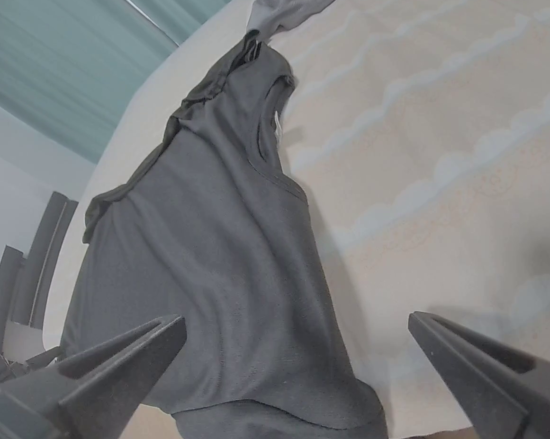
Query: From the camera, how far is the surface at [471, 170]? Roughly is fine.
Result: 11 centimeters from the camera.
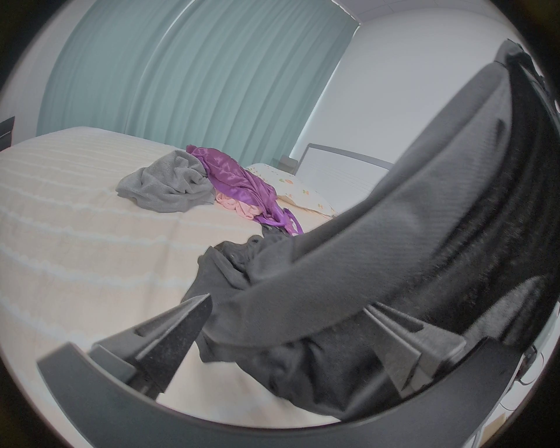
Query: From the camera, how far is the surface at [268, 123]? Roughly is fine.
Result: 138 centimeters from the camera.
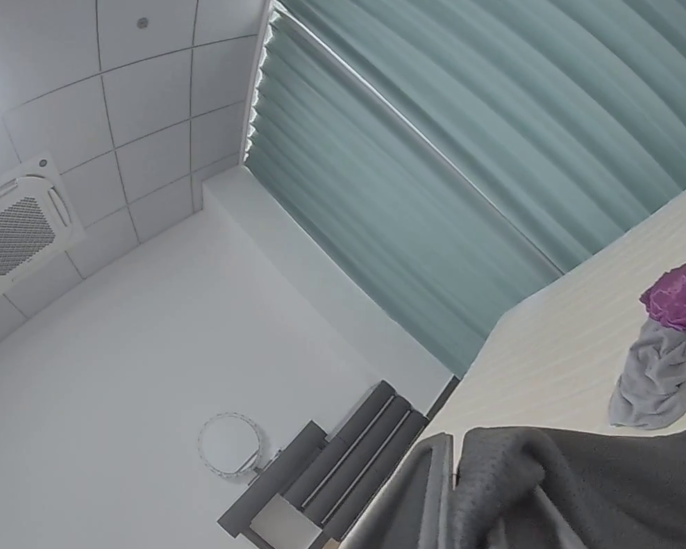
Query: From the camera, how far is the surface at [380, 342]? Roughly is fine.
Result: 307 centimeters from the camera.
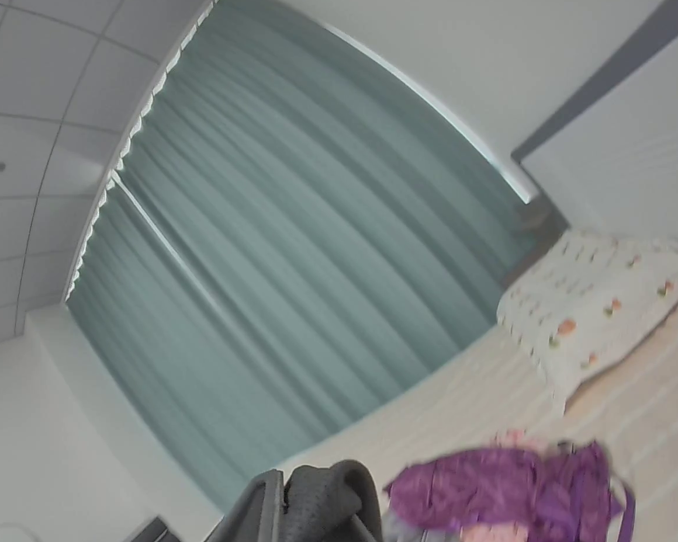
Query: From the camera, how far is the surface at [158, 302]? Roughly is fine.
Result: 204 centimeters from the camera.
